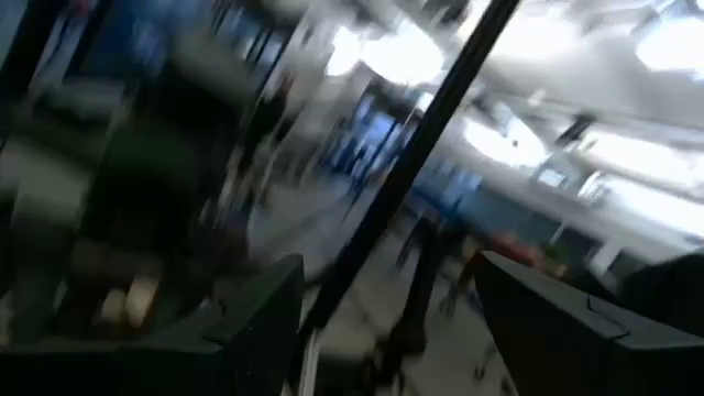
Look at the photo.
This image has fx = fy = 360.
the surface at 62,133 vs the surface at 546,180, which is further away the surface at 546,180
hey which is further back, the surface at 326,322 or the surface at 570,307 the surface at 326,322
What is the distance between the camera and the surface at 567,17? 3.206 m
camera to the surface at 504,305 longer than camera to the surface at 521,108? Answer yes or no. no
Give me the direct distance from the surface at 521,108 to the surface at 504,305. 4.792 m
